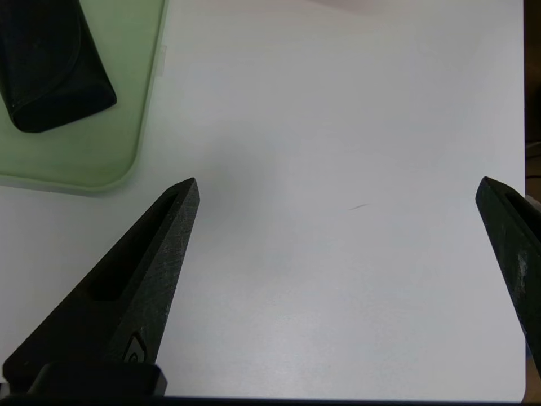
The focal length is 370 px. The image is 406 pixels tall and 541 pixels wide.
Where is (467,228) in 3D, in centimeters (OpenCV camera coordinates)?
(20.7, 2.7, 36.6)

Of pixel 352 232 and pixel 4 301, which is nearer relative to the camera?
pixel 4 301

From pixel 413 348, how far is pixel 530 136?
4.635 ft

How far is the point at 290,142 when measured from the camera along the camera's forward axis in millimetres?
346

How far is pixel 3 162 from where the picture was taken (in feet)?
0.98

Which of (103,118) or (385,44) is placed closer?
(103,118)

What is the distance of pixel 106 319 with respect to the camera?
70 mm

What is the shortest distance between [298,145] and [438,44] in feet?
0.69

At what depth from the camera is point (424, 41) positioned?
1.290 ft

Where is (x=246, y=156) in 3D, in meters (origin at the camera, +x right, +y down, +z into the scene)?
(-0.021, -0.042, 0.336)

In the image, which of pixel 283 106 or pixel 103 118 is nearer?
pixel 103 118

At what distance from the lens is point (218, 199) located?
32.5cm

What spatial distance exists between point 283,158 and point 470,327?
0.25 metres

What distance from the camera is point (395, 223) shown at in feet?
1.16

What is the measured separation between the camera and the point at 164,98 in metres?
0.33

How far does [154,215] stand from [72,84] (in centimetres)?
24.0

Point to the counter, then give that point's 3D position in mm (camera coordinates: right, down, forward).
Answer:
[336,282], at (61, 73, 332)

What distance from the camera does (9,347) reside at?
0.922ft
